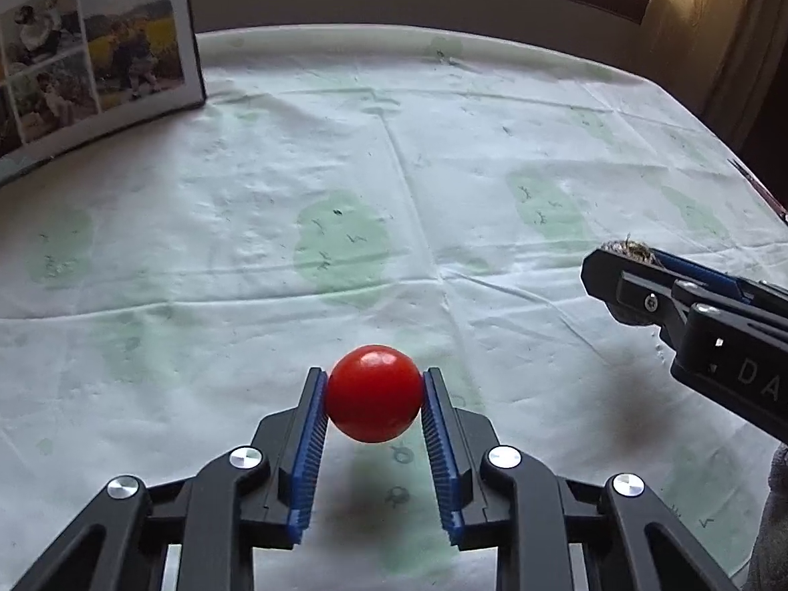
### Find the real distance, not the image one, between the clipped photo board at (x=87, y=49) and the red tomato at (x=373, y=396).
about 29.5 cm

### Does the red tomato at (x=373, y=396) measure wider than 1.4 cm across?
yes

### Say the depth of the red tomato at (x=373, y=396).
about 10.6 cm

